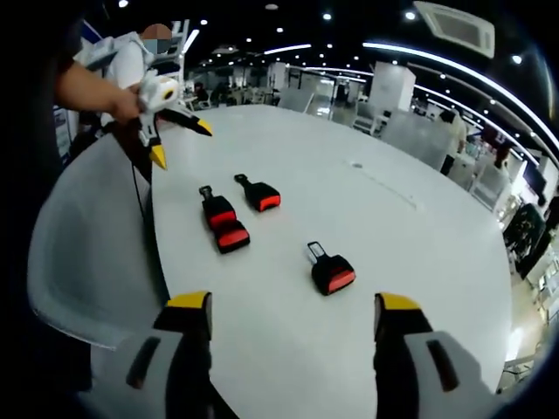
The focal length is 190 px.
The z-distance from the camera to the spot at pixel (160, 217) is 30.8 centimetres.
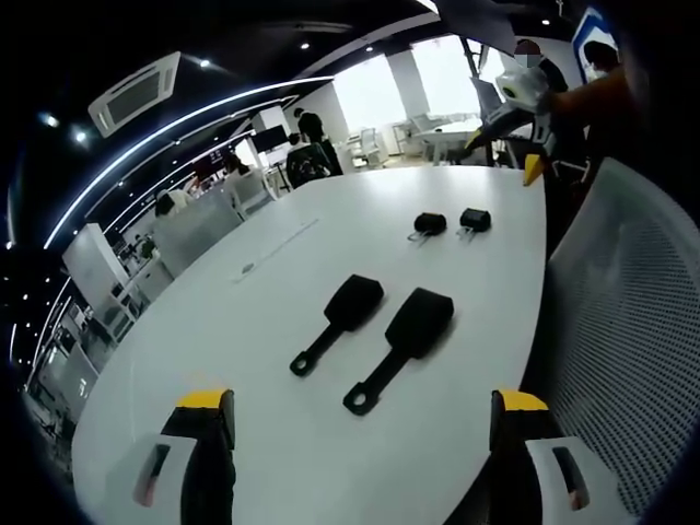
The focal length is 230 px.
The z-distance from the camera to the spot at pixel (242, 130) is 456.0 centimetres.
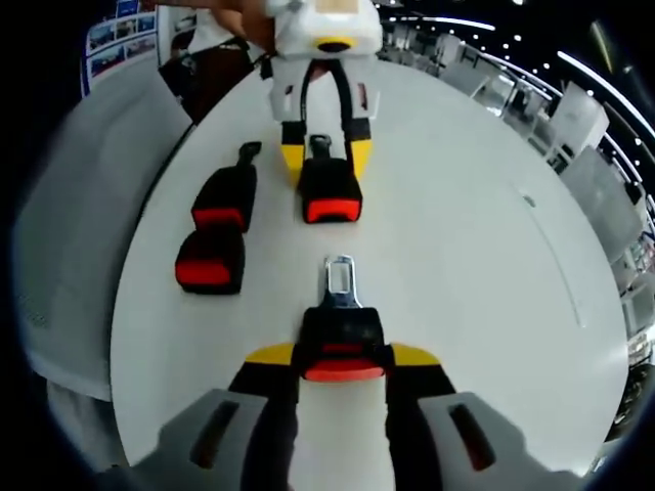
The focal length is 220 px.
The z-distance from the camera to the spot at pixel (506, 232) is 21.8 centimetres.
